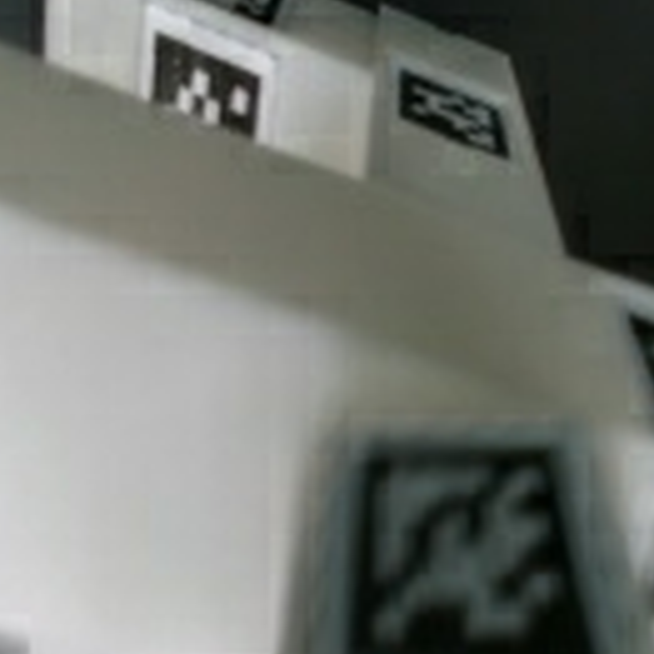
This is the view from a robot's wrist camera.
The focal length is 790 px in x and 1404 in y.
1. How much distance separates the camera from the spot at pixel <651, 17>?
That's 17.2 centimeters.
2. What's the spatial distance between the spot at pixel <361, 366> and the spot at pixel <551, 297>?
Just about 2.7 centimeters.
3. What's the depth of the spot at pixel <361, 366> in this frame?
The depth is 8.4 centimeters.
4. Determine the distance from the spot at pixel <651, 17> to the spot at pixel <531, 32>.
About 2.7 centimeters, straight-line.
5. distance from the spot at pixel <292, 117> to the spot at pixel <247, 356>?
It comes to 7.1 centimeters.
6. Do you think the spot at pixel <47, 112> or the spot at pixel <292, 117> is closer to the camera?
It's the spot at pixel <47, 112>.
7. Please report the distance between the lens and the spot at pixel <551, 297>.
It's 9.5 centimeters away.
